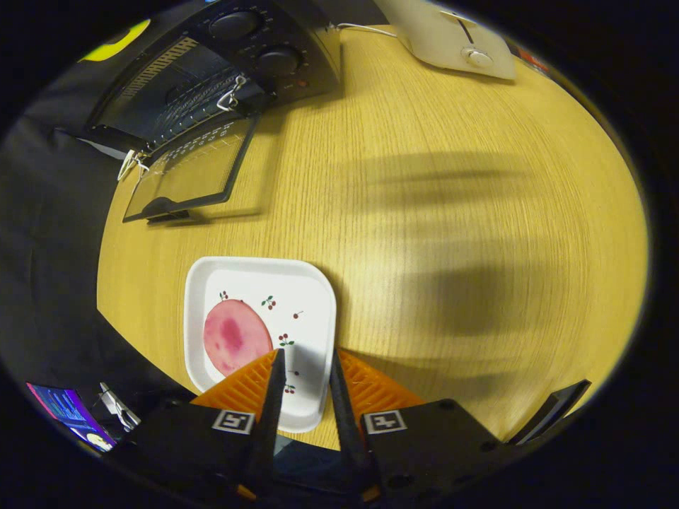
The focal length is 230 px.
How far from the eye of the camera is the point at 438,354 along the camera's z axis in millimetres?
129

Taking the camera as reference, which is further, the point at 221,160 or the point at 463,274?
the point at 221,160

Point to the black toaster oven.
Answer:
(250, 64)

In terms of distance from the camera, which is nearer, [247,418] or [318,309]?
[247,418]

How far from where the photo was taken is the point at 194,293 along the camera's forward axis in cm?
18.1

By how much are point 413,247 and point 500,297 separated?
72 millimetres

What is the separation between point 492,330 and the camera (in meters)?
0.119

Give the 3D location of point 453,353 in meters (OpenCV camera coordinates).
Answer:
(0.077, 0.072, 0.126)

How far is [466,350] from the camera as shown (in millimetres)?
123

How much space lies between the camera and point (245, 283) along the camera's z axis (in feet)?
0.582

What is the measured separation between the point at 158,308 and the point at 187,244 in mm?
125

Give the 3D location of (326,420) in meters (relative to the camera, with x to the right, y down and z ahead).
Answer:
(-0.005, 0.150, 0.138)

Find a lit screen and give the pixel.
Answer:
(66, 410)

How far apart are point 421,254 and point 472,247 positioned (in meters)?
0.036

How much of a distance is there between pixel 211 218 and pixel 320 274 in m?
0.152

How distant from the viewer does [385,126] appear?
0.161m

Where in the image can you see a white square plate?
(307, 290)

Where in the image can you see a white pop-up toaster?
[455,39]

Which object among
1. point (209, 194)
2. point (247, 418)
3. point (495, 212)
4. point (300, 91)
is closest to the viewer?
point (247, 418)

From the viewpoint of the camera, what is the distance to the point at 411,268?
14.5cm

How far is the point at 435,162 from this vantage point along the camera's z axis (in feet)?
0.476
